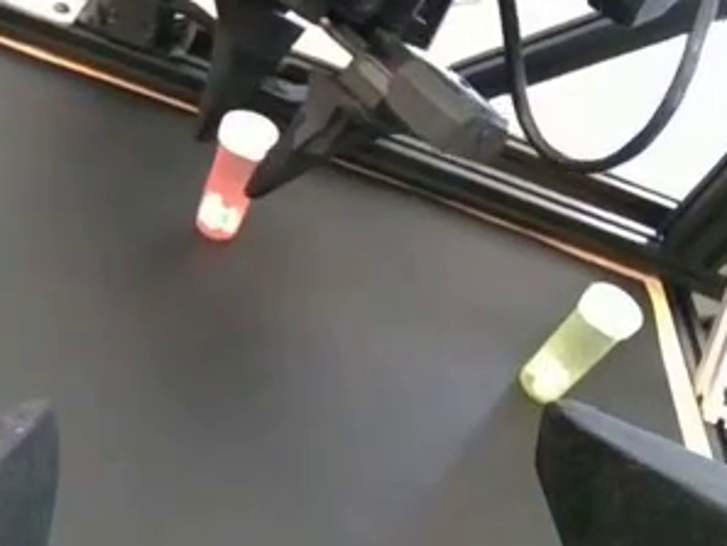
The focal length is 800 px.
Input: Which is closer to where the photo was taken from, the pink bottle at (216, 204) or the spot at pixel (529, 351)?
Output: pink bottle at (216, 204)
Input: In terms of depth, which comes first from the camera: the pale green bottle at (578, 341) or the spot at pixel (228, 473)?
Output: spot at pixel (228, 473)
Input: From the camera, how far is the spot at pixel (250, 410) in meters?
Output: 0.331
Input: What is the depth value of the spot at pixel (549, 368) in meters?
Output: 0.398
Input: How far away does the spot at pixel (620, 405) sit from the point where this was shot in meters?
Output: 0.433
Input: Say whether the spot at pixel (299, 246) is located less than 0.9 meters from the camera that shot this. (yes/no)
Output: yes
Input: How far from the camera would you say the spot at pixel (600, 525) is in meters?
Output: 0.095
